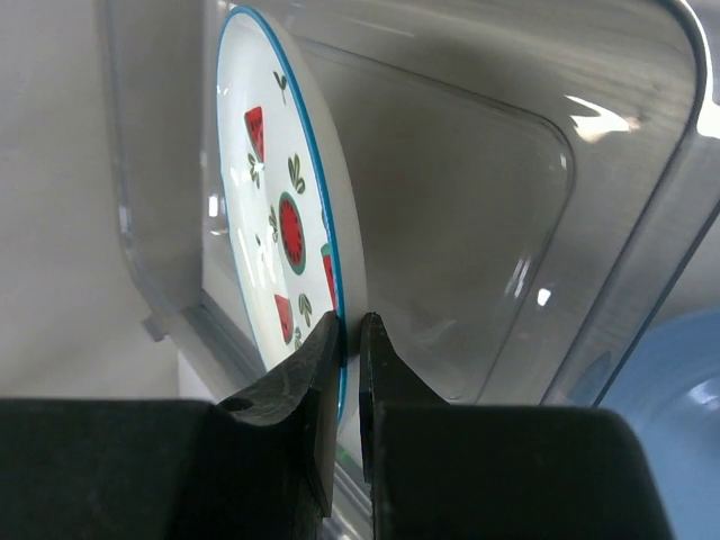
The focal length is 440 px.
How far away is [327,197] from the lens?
0.444 feet

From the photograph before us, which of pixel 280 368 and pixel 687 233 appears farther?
pixel 687 233

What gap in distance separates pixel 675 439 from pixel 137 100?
44.0 centimetres

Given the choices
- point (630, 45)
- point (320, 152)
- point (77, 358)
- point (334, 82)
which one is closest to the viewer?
point (320, 152)

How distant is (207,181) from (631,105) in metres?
0.41

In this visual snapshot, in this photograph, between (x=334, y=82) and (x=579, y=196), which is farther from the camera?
(x=334, y=82)

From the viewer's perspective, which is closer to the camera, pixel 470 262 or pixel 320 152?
pixel 320 152

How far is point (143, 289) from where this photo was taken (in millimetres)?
418

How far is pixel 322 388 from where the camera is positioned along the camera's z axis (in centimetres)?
8.6

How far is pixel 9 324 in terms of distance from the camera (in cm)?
47.8

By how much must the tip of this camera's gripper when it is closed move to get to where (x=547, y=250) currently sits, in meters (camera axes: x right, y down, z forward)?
(0.092, -0.027, 0.065)

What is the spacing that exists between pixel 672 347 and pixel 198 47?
43.9cm

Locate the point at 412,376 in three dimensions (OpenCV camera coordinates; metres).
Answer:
(0.009, 0.022, 0.091)

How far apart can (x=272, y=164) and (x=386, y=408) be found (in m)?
0.21

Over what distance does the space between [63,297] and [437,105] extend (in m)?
0.49

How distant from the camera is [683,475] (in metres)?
0.19

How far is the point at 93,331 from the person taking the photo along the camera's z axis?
0.55 m

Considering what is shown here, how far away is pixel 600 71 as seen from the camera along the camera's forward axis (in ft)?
0.59

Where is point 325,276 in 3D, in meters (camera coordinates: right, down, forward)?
(-0.019, 0.004, 0.193)

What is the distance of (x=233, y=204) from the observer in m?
0.28

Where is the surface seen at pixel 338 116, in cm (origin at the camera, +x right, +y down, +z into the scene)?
(-2.2, -10.2, 30.0)

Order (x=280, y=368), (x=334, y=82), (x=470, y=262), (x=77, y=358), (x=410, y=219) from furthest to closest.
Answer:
(x=77, y=358) → (x=334, y=82) → (x=410, y=219) → (x=470, y=262) → (x=280, y=368)

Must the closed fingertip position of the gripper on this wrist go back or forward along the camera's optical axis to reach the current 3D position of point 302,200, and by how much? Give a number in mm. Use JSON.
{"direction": "forward", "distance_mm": 52}

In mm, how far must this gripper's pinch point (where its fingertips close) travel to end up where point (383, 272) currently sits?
156

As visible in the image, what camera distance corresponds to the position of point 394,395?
7.9cm

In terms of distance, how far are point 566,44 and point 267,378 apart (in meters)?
0.19

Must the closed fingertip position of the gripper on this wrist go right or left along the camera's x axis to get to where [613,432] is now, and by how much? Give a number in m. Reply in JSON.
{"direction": "right", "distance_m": 0.024}
